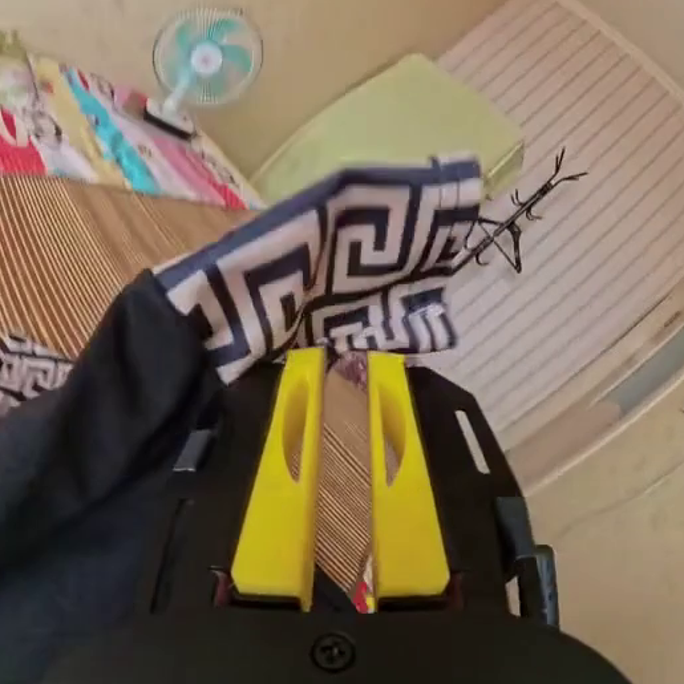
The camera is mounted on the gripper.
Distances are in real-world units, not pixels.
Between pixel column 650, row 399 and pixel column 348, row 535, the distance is 157.1 cm.
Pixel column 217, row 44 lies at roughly 96.6 cm from the camera.
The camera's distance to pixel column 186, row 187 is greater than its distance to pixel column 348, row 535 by 43.1 cm.
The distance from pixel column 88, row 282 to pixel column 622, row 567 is 140.6 cm.
